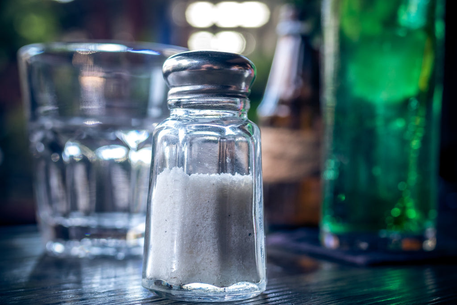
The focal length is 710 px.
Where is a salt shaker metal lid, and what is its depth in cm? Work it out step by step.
Position in the image: (208, 74)
Opposite edges: (163, 73), (254, 74)
Apparent span = √((254 − 163)² + (74 − 73)²) = 91 px
Physical span ≈ 3.7 cm
Distance from the camera = focal length × physical span ÷ apparent span = 710 × 3.7 ÷ 91 = 28.9 cm
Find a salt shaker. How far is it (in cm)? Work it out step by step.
Position in the image: (206, 184)
Opposite edges: (204, 299), (208, 51)
Apparent span = √((208 − 204)² + (299 − 51)²) = 248 px
Physical span ≈ 10.0 cm
Distance from the camera = focal length × physical span ÷ apparent span = 710 × 10.0 ÷ 248 = 28.6 cm
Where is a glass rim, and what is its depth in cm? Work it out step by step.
Position in the image: (98, 48)
Opposite edges: (18, 49), (187, 49)
Apparent span = 187 − 18 = 169 px
Physical span ≈ 8.5 cm
Distance from the camera = focal length × physical span ÷ apparent span = 710 × 8.5 ÷ 169 = 35.7 cm
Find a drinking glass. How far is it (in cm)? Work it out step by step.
Position in the image: (93, 140)
Opposite edges: (89, 255), (95, 41)
Apparent span = √((95 − 89)² + (255 − 41)²) = 214 px
Physical span ≈ 10.9 cm
Distance from the camera = focal length × physical span ÷ apparent span = 710 × 10.9 ÷ 214 = 36.2 cm
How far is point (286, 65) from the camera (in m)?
0.482
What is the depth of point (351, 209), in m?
0.383
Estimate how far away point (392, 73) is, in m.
0.383
